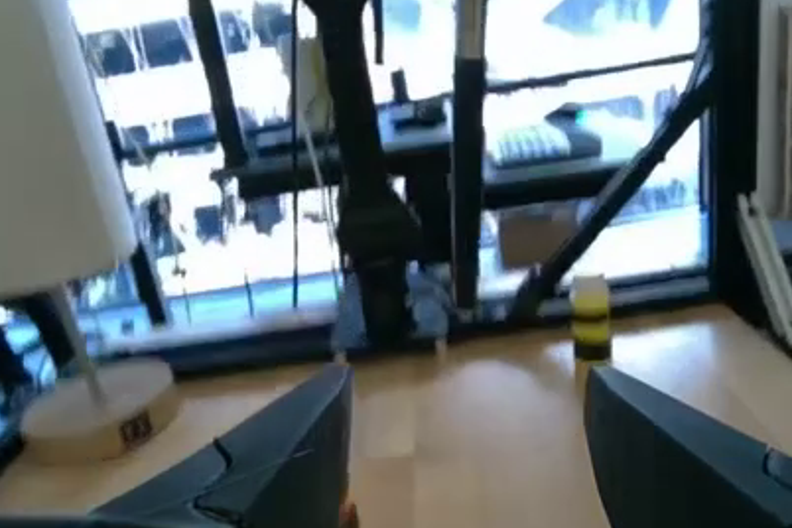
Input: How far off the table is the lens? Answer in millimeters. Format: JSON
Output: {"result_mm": 308}
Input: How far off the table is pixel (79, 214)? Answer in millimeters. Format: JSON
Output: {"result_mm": 212}
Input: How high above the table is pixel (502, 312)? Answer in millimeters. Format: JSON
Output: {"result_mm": 18}
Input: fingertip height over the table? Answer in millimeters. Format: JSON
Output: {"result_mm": 249}
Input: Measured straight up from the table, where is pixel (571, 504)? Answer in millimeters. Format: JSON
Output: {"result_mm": 0}
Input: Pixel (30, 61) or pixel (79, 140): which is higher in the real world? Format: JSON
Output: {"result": "pixel (30, 61)"}
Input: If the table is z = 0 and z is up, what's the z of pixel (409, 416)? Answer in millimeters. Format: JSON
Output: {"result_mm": 0}
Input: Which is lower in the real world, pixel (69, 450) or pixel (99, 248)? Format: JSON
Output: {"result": "pixel (69, 450)"}
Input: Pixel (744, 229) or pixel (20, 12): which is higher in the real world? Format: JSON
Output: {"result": "pixel (20, 12)"}
